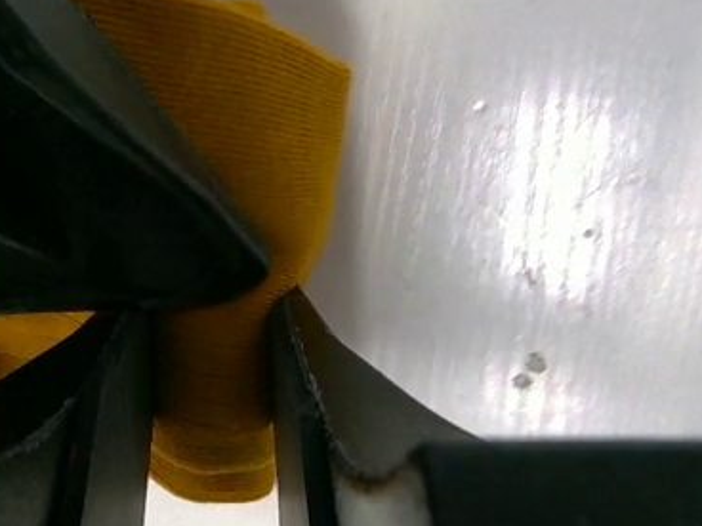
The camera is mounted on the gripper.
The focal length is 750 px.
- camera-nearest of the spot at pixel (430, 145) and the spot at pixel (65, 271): The spot at pixel (65, 271).
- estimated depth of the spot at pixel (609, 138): 155 mm.
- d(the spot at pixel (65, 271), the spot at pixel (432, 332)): 89 mm.
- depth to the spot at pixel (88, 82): 71 mm.
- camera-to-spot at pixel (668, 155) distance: 156 mm.
